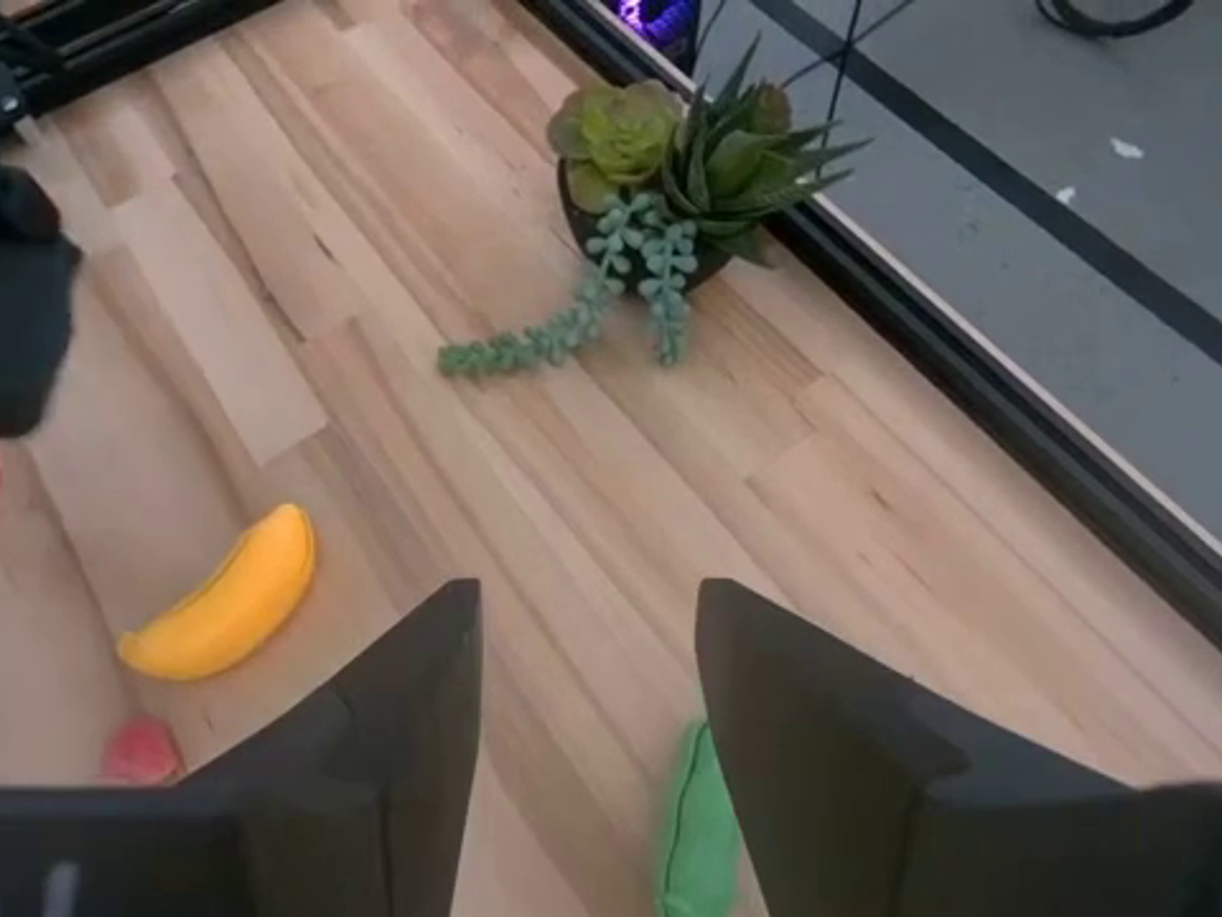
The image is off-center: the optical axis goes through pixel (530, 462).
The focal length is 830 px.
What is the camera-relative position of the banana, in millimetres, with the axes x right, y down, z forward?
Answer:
(-133, 72, 337)
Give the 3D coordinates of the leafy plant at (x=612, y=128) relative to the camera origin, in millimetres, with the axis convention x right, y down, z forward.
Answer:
(41, -155, 382)
